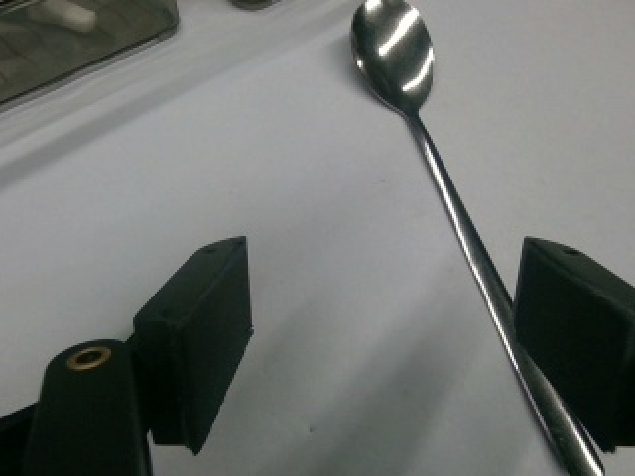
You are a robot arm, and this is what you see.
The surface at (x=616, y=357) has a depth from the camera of 6.4 centimeters.
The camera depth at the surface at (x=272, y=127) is 16.5 centimeters.
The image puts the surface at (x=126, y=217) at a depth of 14.0 centimeters.
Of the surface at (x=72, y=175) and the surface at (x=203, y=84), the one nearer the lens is the surface at (x=72, y=175).
